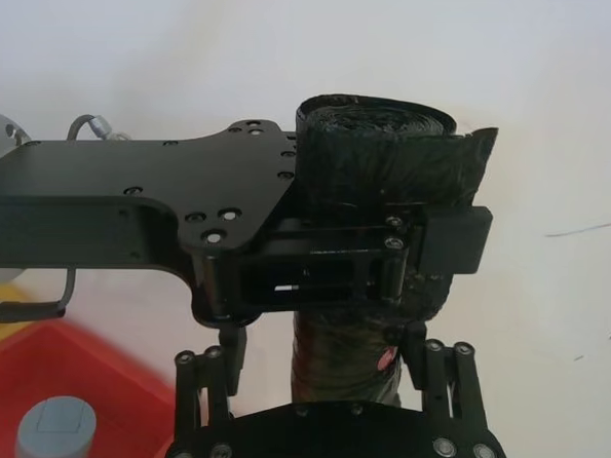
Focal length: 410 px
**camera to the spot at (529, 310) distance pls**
27.0 cm.

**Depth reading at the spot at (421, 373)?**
14.0 cm.

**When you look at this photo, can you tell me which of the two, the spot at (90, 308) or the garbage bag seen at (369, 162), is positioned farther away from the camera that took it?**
The spot at (90, 308).

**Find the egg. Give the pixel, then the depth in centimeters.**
Egg not found.

